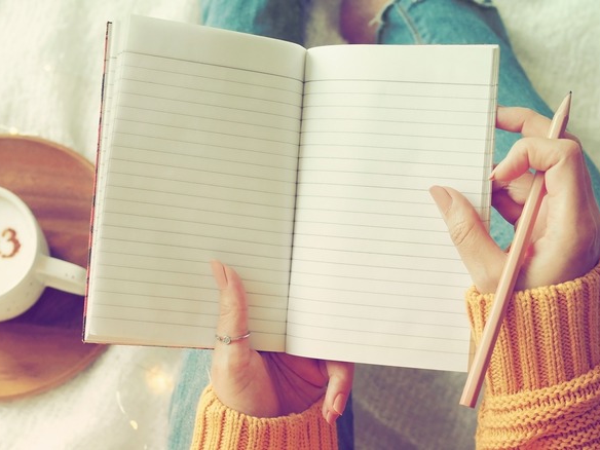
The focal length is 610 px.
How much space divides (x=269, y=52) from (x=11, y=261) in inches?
11.6

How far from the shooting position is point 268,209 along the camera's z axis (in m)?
0.48

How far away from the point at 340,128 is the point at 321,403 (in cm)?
24

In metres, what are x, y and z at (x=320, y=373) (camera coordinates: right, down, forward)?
(0.02, 0.13, 0.55)

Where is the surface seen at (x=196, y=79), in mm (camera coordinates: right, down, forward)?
(-79, -112, 465)

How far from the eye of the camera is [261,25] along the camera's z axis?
0.73 metres

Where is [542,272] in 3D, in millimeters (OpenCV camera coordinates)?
(175, 35, 453)

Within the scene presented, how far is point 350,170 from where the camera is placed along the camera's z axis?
18.8 inches

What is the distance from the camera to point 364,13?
84 cm

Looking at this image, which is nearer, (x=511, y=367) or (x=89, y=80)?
(x=511, y=367)

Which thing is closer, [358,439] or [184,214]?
[184,214]

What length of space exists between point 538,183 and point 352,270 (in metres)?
0.15

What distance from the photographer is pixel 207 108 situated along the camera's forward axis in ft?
1.53

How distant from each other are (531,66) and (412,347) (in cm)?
58

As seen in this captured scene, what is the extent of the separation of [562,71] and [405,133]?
532mm

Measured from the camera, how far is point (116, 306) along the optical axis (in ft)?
1.48

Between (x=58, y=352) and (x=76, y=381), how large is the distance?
12 centimetres

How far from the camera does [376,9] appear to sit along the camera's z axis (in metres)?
0.83

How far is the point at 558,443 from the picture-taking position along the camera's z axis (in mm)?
462

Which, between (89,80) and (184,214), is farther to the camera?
(89,80)

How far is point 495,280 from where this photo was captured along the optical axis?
457mm
